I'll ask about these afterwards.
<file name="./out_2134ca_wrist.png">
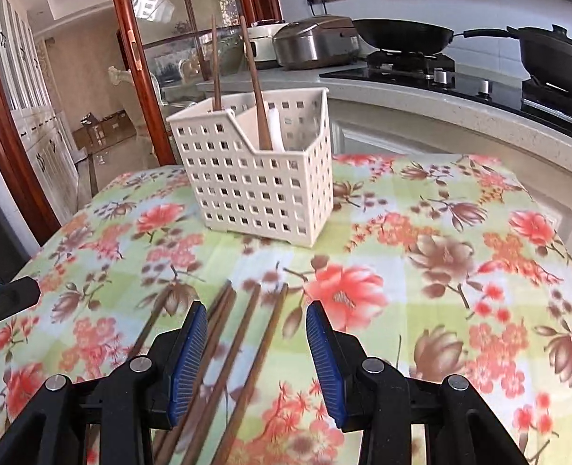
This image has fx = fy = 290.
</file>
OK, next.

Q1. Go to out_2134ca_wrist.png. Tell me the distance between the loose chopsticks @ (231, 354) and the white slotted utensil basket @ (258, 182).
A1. 6.2 inches

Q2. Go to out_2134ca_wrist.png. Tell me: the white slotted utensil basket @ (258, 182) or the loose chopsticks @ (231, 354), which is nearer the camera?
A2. the loose chopsticks

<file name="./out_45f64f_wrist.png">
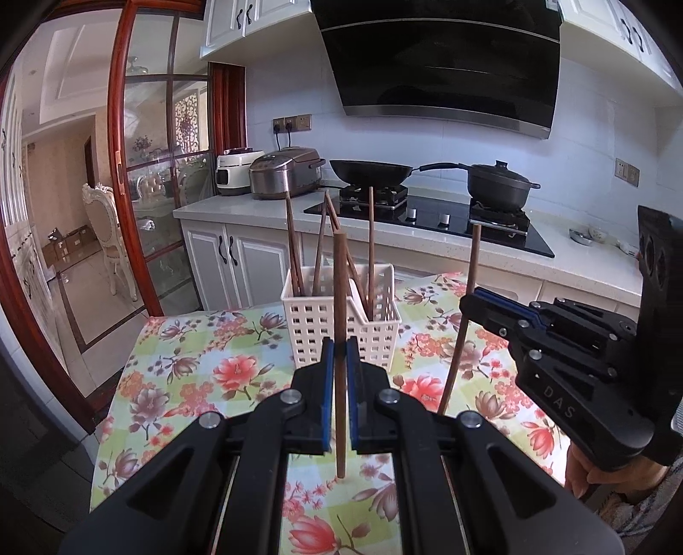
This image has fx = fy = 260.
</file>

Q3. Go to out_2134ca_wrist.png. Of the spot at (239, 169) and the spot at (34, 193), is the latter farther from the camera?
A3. yes

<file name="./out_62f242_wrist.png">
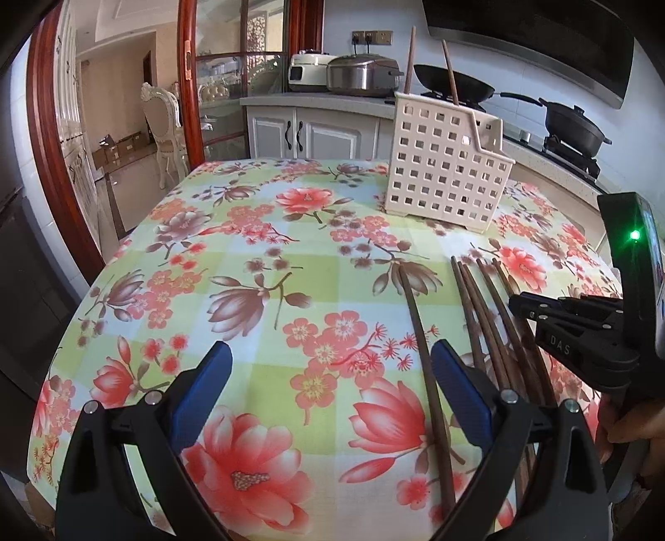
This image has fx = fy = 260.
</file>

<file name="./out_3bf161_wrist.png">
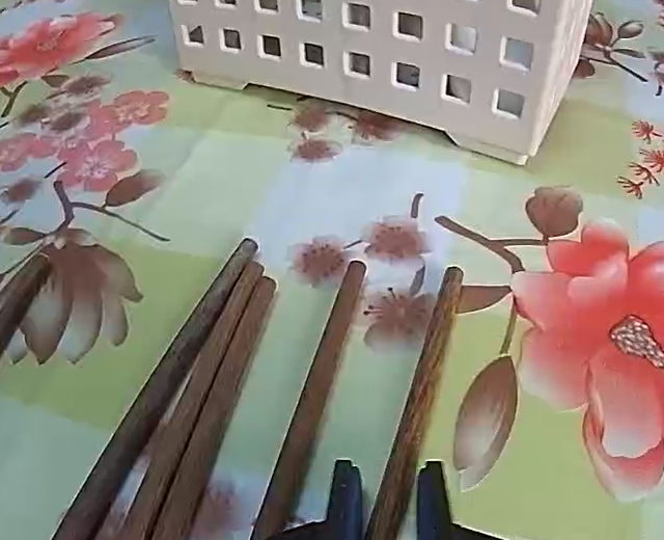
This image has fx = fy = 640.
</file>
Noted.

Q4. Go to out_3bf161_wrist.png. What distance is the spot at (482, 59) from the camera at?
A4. 7.1 inches

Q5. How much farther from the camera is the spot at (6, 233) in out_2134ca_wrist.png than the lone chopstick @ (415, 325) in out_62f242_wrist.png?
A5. 28.2 inches

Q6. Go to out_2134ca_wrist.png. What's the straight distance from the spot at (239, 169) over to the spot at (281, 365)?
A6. 7.1 inches

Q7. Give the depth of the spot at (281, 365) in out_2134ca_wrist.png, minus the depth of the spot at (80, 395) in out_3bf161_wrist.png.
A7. 2.1 inches

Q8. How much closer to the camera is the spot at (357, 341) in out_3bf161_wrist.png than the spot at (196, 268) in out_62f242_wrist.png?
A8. 2.8 inches

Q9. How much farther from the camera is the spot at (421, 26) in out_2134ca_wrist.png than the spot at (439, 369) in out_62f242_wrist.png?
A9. 17.0 inches

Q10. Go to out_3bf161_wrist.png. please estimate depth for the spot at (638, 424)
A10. 5.4 inches

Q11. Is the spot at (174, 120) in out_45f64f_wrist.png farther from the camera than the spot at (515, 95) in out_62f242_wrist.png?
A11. yes

